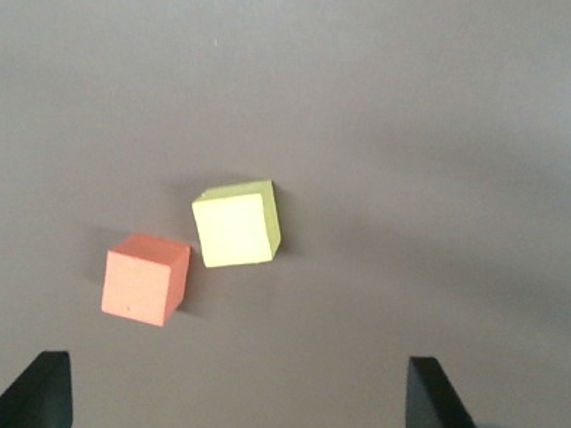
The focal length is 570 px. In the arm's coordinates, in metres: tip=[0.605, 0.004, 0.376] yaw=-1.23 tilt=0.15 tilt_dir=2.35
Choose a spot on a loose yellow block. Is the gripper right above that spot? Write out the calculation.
Loose yellow block: at (236, 226)
Spot straight below the gripper: (321, 175)
Offset right in the image ≈ -0.069 m
Offset up in the image ≈ -0.036 m
Image right, in the arm's axes = (cos(yaw), sin(yaw)) = (cos(-1.23), sin(-1.23)) = (0.334, -0.942)
Image up, in the arm's axes = (-sin(yaw), cos(yaw)) = (0.942, 0.334)
Move = offset right × image right + offset up × image up = -0.069 × (0.334, -0.942) + (-0.036) × (0.942, 0.334) = (-0.057, 0.053) m
Target = tip + move = (0.605, 0.004) + (-0.057, 0.053) = (0.548, 0.057) m
Length of the move = √((-0.057)² + 0.053²) = 0.078 m
Lined up (within 0.02 m)? 0.078 ≥ 0.02, so no
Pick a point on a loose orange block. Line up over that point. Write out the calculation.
Loose orange block: at (145, 279)
Spot straight below the gripper: (321, 175)
Offset right in the image ≈ -0.155 m
Offset up in the image ≈ -0.086 m
Image right, in the arm's axes = (cos(yaw), sin(yaw)) = (cos(-1.23), sin(-1.23)) = (0.334, -0.942)
Image up, in the arm's axes = (-sin(yaw), cos(yaw)) = (0.942, 0.334)
Move = offset right × image right + offset up × image up = -0.155 × (0.334, -0.942) + (-0.086) × (0.942, 0.334) = (-0.133, 0.117) m
Target = tip + move = (0.605, 0.004) + (-0.133, 0.117) = (0.472, 0.121) m
Length of the move = √((-0.133)² + 0.117²) = 0.177 m
Lined up before the move (within 0.02 m)? 0.177 ≥ 0.02, so no
